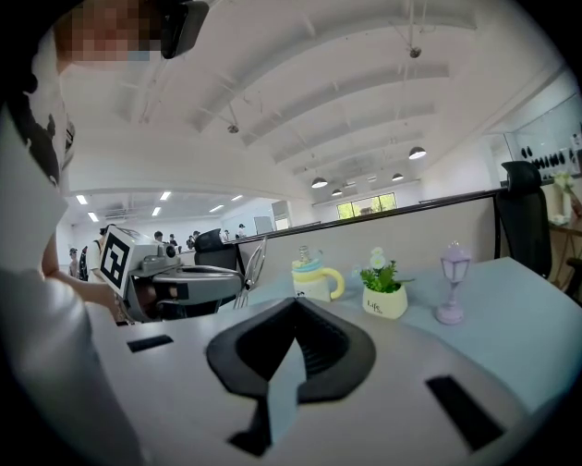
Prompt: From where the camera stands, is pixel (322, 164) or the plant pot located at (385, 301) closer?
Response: The nearer one is the plant pot located at (385, 301).

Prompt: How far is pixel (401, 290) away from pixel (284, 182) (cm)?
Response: Somewhere around 532.1 cm.

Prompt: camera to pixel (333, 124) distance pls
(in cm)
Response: Close to 317.0 cm.

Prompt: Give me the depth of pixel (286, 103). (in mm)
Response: It's 2409 mm away.

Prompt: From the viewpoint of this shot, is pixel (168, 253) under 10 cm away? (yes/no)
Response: No

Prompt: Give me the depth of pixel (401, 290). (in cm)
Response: 28.3 cm, roughly.

